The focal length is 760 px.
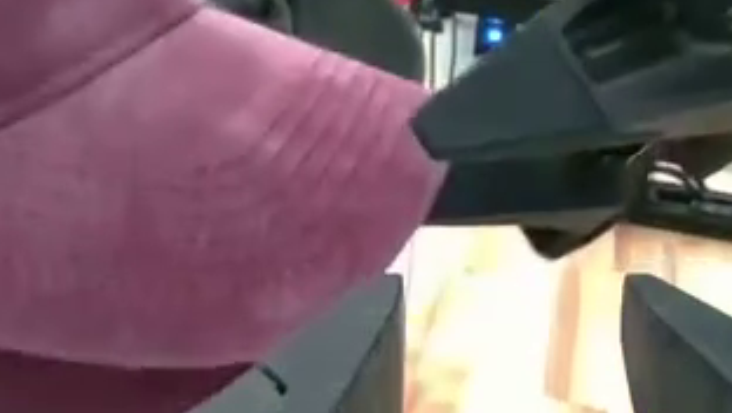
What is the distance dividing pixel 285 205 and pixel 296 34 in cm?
25.7

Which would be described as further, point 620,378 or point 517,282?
point 517,282

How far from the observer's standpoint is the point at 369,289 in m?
0.099

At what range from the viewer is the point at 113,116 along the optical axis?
16.9 centimetres

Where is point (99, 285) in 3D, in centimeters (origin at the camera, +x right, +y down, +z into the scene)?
(-5.6, 1.6, 16.9)

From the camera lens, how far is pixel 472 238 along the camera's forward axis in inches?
25.29

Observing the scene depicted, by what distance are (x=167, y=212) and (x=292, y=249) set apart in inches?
1.11

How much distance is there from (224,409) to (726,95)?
12.7 centimetres

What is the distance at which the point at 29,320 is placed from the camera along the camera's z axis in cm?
16.6

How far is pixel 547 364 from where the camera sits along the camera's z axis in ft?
1.627

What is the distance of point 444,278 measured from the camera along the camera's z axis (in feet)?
1.925

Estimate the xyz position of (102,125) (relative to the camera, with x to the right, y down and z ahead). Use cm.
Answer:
(-5.6, -1.7, 16.8)

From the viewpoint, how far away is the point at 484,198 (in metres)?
0.194

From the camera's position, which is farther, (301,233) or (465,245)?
(465,245)

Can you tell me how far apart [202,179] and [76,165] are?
26 mm

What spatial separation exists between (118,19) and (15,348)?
7.3 centimetres

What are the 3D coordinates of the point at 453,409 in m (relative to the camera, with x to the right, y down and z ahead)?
(0.053, 0.120, 0.454)

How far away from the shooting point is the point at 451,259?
613 millimetres

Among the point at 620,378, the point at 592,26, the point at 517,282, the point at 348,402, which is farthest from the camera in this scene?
the point at 517,282

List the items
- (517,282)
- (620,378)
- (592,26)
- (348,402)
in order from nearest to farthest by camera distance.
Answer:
(348,402)
(592,26)
(620,378)
(517,282)

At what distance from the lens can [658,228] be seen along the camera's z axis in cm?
67.9

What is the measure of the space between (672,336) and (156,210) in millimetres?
119

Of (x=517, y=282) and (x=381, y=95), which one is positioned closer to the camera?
(x=381, y=95)
